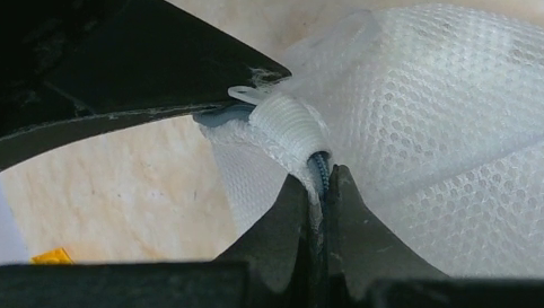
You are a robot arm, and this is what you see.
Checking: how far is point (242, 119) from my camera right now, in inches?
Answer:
6.1 inches.
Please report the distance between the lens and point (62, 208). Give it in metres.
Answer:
0.546 metres.
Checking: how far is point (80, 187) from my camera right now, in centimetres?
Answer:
50.7 centimetres.
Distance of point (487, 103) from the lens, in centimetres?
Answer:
18.6 centimetres.
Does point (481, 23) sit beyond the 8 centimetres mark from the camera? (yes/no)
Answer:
Yes.
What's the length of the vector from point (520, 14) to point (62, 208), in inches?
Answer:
19.4 inches.
